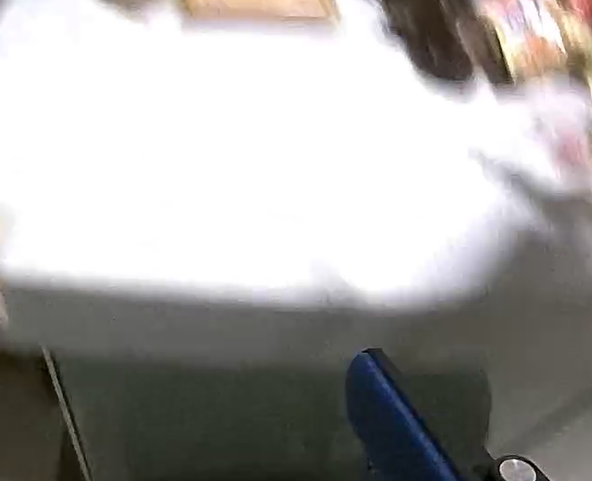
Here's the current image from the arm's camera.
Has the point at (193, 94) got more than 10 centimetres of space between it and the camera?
Yep.
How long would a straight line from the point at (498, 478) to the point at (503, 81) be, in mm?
I'd say 259 millimetres.
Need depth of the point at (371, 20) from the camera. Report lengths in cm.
The depth is 30.8 centimetres.
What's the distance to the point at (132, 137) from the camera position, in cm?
Somewhere near 20.5 centimetres.
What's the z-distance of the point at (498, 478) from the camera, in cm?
About 7.8 centimetres.
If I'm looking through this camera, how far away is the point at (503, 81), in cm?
28.8 centimetres.
